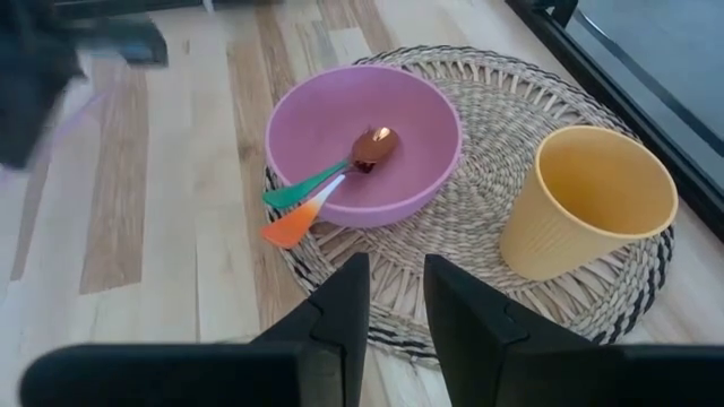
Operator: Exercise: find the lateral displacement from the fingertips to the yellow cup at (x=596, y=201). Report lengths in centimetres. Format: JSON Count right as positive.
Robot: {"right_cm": 15.5}
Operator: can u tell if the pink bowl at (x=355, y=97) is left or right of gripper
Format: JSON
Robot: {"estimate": "left"}
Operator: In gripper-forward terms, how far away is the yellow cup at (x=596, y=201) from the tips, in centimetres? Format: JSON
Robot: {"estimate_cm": 14.8}
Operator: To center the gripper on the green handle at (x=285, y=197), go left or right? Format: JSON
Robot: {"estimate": "left"}
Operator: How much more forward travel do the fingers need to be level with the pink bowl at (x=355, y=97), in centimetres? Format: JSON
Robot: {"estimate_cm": 25.2}
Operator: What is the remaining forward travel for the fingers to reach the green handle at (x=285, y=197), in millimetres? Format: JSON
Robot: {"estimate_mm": 131}
